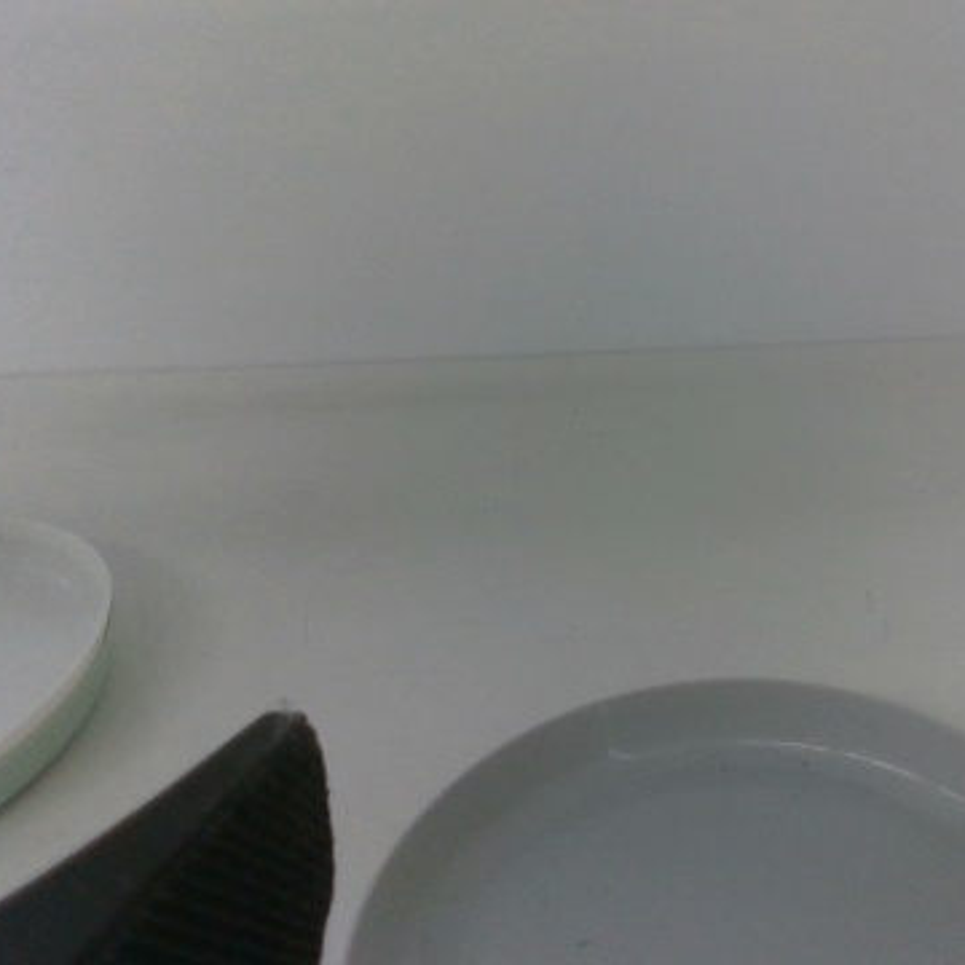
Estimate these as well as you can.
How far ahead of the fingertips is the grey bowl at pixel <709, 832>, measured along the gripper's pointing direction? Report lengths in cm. The along-axis distance from the fingertips to the grey bowl at pixel <709, 832> works out to 18.6 centimetres.
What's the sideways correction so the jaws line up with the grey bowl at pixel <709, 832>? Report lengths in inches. The arm's lateral step to align the jaws with the grey bowl at pixel <709, 832> is 0.6 inches right.
